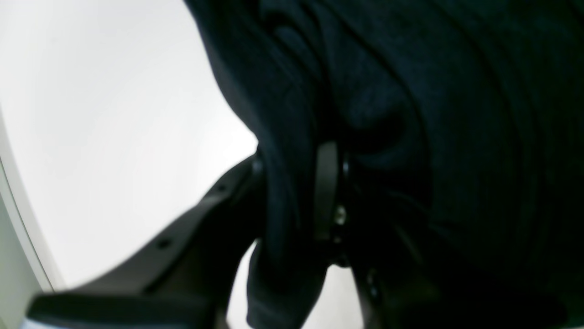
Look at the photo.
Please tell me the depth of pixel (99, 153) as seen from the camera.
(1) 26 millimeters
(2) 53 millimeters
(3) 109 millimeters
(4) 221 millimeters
(4) 221 millimeters
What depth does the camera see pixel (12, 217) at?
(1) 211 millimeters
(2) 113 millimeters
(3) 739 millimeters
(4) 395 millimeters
(4) 395 millimeters
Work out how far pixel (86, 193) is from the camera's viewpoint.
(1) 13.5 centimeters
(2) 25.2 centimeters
(2) 25.2 centimeters
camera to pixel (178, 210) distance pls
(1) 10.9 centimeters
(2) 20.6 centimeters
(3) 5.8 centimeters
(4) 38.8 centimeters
(2) 20.6 centimeters
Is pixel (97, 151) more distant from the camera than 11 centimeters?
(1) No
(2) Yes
(2) Yes
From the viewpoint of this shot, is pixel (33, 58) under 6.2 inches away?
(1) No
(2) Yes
(1) No
